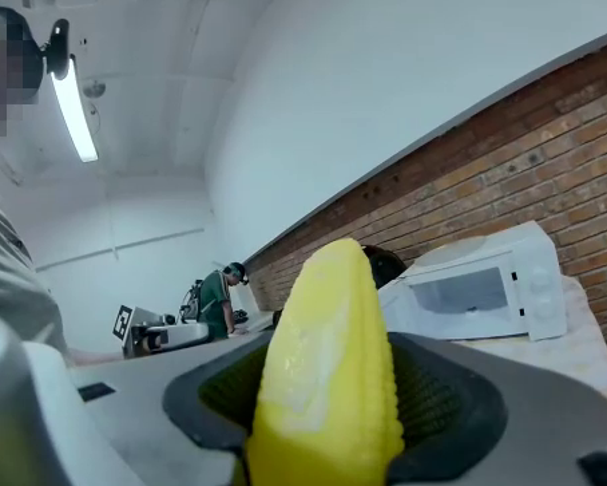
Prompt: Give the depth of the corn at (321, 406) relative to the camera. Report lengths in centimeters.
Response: The camera is 6.2cm from the corn at (321, 406).

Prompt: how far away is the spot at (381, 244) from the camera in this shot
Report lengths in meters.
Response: About 0.963m from the camera.

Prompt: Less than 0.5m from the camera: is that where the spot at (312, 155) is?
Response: No.

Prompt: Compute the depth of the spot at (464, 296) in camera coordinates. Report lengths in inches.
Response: Close to 23.8in.

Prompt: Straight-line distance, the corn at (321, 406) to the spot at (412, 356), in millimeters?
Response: It comes to 40mm.

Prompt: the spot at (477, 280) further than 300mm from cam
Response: Yes.

